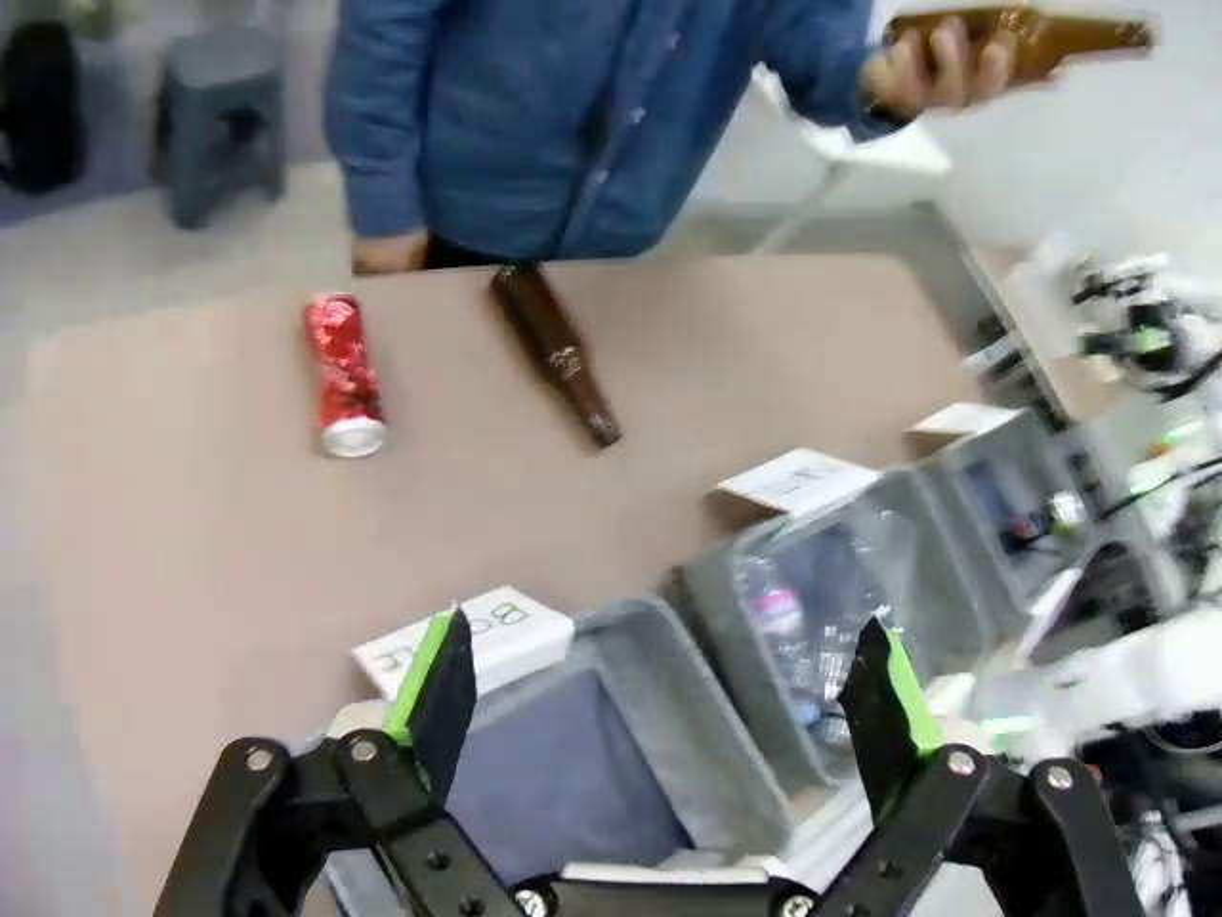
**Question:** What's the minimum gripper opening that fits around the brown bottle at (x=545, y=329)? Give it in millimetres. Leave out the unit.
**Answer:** 42

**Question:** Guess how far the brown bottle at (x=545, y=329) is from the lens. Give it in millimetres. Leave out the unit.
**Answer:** 543

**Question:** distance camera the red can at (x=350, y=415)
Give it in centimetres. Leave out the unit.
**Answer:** 44.7

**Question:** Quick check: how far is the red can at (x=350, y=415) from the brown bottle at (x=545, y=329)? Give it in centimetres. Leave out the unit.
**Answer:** 17.6

